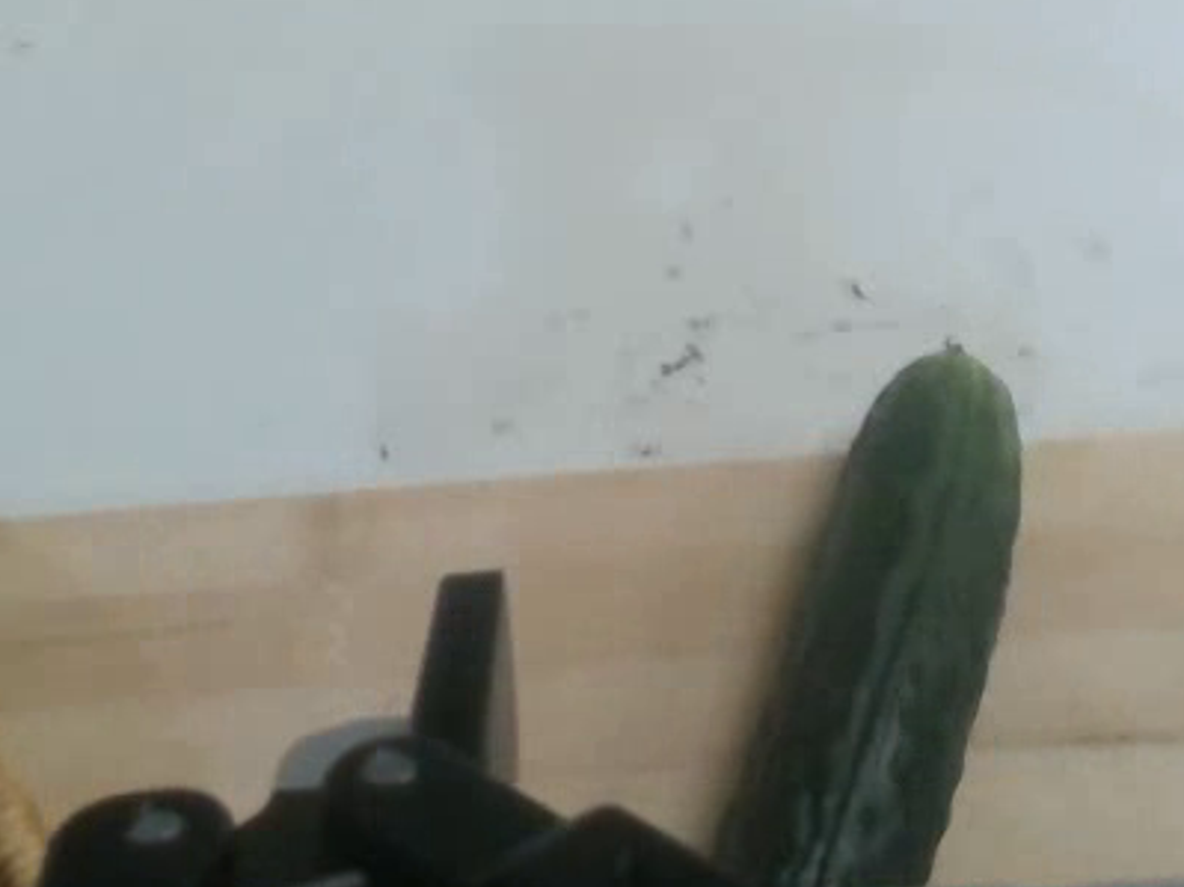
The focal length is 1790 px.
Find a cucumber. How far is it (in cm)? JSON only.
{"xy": [859, 737], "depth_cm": 33.2}
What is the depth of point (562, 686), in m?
0.379
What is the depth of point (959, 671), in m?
0.347
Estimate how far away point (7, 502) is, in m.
0.432
